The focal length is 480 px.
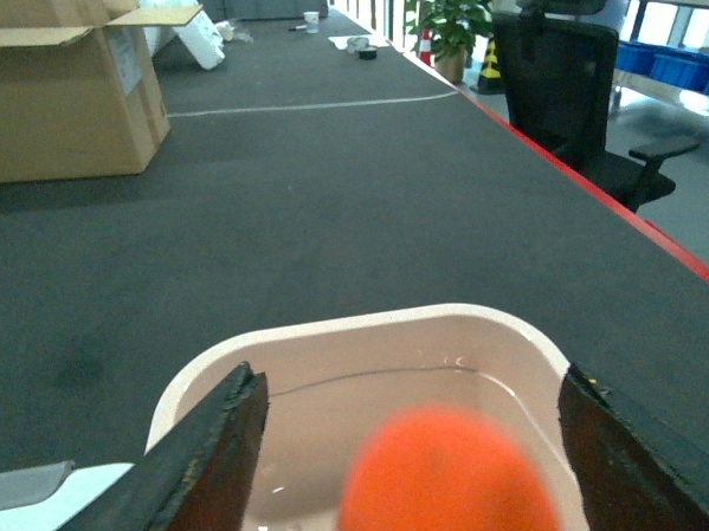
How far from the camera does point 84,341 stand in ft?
1.732

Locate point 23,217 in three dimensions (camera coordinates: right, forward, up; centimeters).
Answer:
(-52.5, 77.3, 7.7)

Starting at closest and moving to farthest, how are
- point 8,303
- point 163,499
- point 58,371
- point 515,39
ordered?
point 163,499 < point 58,371 < point 8,303 < point 515,39

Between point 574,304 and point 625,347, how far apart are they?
3.06 inches

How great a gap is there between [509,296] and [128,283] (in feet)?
1.567

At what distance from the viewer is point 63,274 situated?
0.636 meters

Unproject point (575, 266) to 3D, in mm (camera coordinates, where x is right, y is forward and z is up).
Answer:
(292, 620, -2)

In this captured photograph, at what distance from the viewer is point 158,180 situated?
2.881 ft

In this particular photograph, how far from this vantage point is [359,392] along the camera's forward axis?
326mm

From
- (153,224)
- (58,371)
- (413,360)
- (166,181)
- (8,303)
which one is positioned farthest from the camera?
(166,181)

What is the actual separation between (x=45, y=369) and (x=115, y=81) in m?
0.529

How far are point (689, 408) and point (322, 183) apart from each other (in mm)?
626

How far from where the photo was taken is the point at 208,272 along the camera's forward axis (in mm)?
630

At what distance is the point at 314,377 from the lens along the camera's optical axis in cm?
31.3

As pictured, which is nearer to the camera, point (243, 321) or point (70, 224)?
point (243, 321)

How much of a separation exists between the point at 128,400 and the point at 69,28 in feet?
1.959

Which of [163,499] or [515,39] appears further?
[515,39]

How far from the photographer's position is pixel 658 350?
49.0cm

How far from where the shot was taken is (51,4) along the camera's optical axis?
75.2 centimetres

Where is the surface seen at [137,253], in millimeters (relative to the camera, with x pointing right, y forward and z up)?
(-301, 674, 16)

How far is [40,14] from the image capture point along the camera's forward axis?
75.7 cm

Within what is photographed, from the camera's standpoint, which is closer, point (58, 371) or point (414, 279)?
point (58, 371)

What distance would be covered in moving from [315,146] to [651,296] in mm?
684
